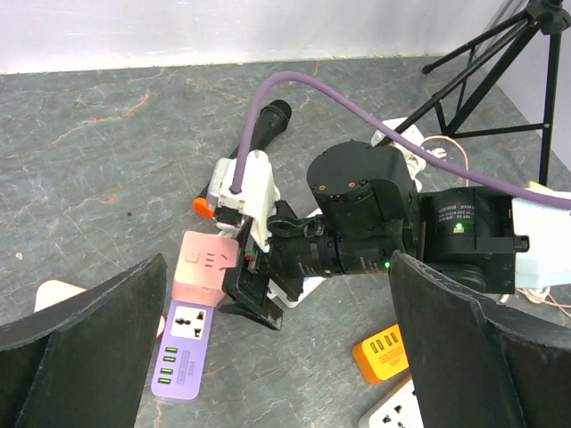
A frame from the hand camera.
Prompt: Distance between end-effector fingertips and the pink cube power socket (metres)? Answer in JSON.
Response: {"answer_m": 0.271}

